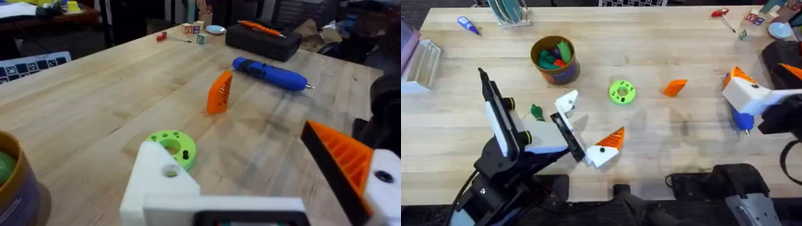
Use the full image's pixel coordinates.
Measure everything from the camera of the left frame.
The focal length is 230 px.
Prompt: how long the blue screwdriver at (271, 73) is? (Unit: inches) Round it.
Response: Approximately 9 inches

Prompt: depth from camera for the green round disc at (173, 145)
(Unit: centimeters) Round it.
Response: Approximately 39 centimeters

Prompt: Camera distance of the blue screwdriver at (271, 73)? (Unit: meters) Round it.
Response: Approximately 0.60 meters

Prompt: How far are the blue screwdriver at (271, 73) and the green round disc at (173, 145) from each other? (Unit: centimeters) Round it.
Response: Approximately 35 centimeters

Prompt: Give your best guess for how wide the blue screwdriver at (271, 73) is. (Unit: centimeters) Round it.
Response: Approximately 5 centimeters

